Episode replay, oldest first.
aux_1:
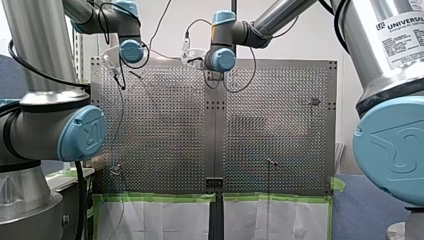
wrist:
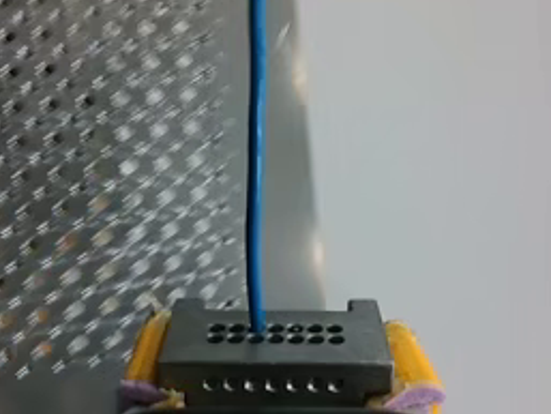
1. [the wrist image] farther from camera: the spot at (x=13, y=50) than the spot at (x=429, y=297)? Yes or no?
no
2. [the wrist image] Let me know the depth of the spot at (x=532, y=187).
44.9 cm
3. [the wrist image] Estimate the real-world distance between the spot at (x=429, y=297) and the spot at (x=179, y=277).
17.0 cm
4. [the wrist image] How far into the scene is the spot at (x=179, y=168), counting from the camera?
39.0 cm
